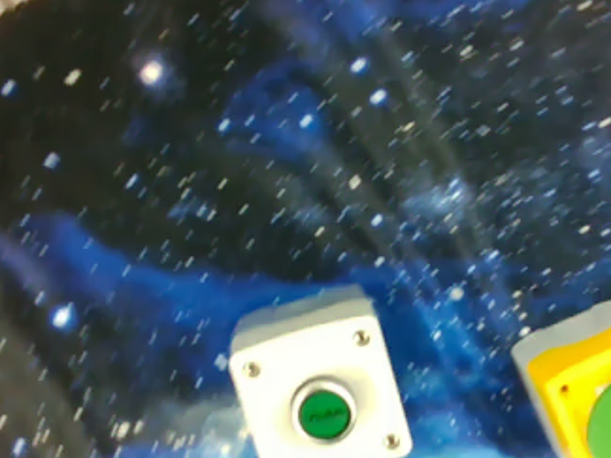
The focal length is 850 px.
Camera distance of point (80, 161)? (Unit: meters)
Looks like 0.452 meters.
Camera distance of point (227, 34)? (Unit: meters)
Looks like 0.434 meters.
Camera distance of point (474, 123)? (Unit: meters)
Looks like 0.434 meters.
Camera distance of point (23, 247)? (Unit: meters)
Looks like 0.463 meters.
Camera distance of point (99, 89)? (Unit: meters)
Looks like 0.444 meters.
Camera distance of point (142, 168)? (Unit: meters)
Looks like 0.451 meters.
